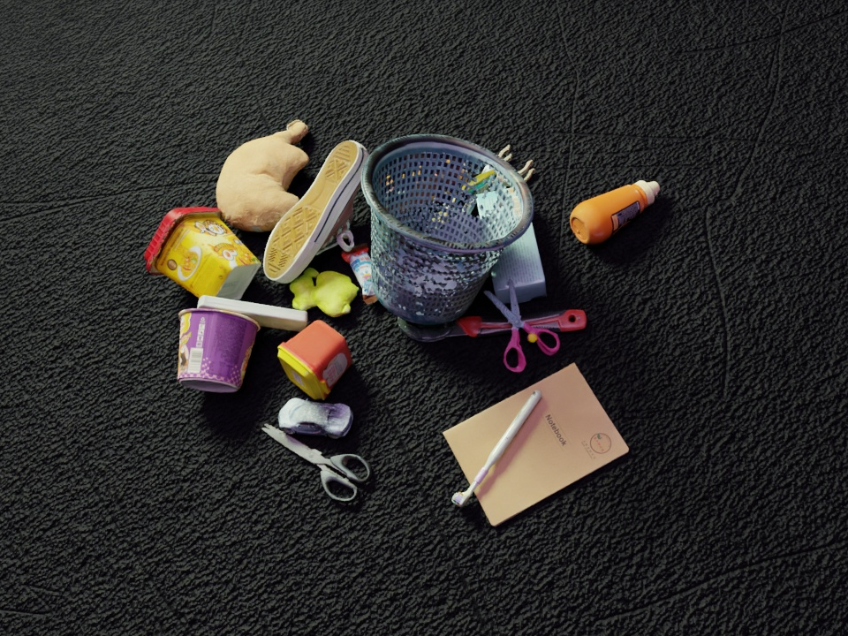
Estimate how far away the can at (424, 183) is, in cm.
125.3
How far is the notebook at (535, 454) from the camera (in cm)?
109.0
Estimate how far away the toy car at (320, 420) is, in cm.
111.4
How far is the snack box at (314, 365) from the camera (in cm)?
112.4
